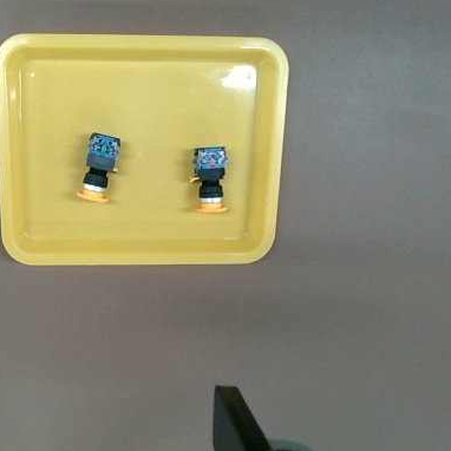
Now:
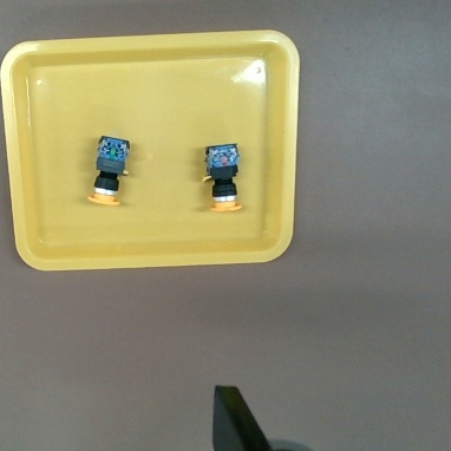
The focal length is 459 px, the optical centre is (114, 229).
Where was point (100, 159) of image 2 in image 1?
[91, 156]
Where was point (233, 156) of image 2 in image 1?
[221, 159]
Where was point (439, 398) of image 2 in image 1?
[403, 398]
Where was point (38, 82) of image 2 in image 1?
[31, 75]
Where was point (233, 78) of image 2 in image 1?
[223, 83]
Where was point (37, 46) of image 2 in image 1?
[32, 39]
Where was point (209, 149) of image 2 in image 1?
[198, 151]
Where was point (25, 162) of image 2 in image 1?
[15, 155]
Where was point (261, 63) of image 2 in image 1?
[251, 69]
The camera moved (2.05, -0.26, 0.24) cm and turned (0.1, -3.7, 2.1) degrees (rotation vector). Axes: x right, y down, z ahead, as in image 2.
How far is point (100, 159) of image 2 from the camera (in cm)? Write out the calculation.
Same point in image 1: (91, 156)
Lens distortion: small
Corrected for the turn = (91, 156) rotated by (-0.1, 3.7, -2.1) degrees = (118, 157)
Disparity in x = 118 - 100 = 18 px
Pixels from centre = 118 - 114 = 4 px
Depth = (focal length · move right - pixels from centre · move ahead) / disparity = (459 · 2.05 - 4 · 0.24) / 18 = (940.95 - 0.96) / 18 = 939.99 / 18 = 52.2 cm
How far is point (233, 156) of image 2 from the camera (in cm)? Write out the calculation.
Same point in image 1: (221, 159)
Lens distortion: small
Corrected for the turn = (221, 159) rotated by (-0.1, 3.7, -2.1) degrees = (250, 154)
Disparity in x = 250 - 233 = 17 px
Pixels from centre = 250 - 114 = 136 px
Depth = (focal length · move right - pixels from centre · move ahead) / disparity = (459 · 2.05 - 136 · 0.24) / 17 = (940.95 - 32.64) / 17 = 908.31 / 17 = 53.4 cm
